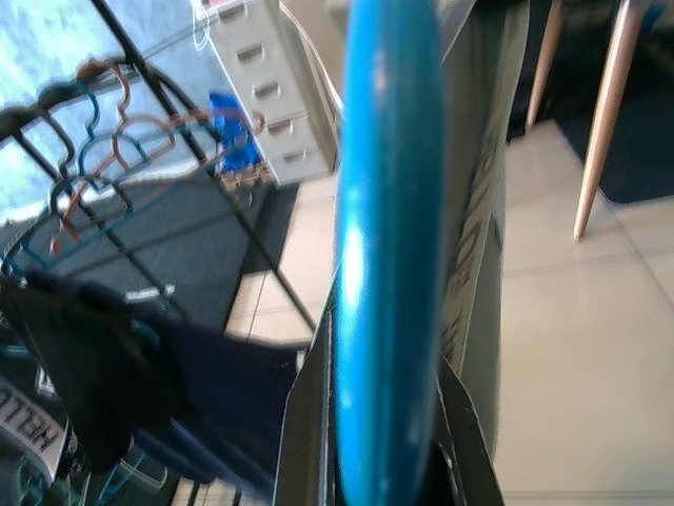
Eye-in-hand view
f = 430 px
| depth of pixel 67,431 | 17.2 in |
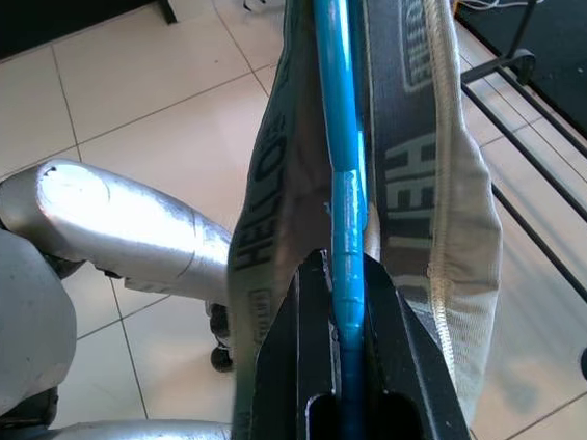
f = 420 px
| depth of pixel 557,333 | 32.4 in |
